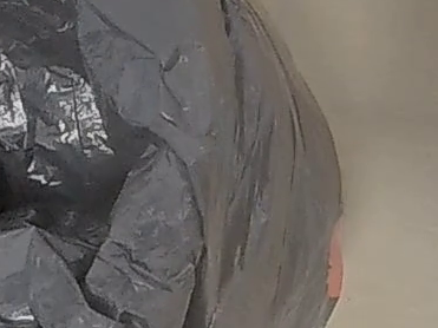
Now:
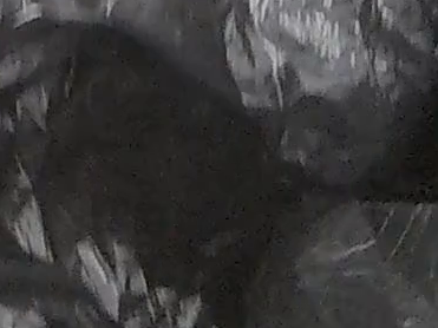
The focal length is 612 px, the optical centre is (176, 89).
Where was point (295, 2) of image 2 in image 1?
[27, 95]
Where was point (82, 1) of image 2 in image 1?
out of view
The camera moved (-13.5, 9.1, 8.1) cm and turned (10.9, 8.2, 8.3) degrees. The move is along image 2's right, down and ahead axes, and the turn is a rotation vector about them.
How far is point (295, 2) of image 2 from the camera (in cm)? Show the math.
Match in image 1: (27, 95)
Lens distortion: small
With the camera's turn undone = (27, 95) rotated by (-10.9, -8.2, -8.3) degrees = (-63, 246)
Shift in x = -63 - 295 = -358 px
Pixels from centre = -63 - 176 = -239 px
Depth = (focal length * move right - pixels from centre * move ahead) / shift = (612 * (-13.5) - (-239) * 8.1) / (-358) = (-8262 - (-1935.9)) / (-358) = -6326.1 / (-358) = 17.7 cm
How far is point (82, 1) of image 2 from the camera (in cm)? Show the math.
Match in image 1: out of view, so can't triangulate
Depth ~ 15.5 cm
